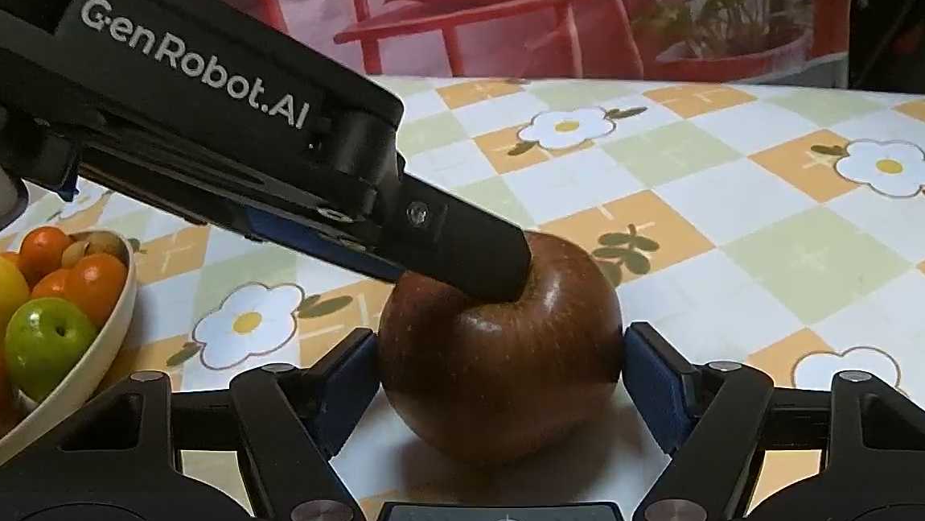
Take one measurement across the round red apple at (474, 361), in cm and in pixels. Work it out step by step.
Actual size ≈ 5.4 cm
Edge pixels: (386, 391), (619, 313)
Apparent size = sqrt((619 - 386)^2 + (391 - 313)^2) = 246 px
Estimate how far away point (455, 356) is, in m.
0.116
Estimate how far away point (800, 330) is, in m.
0.175
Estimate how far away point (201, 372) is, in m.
0.214
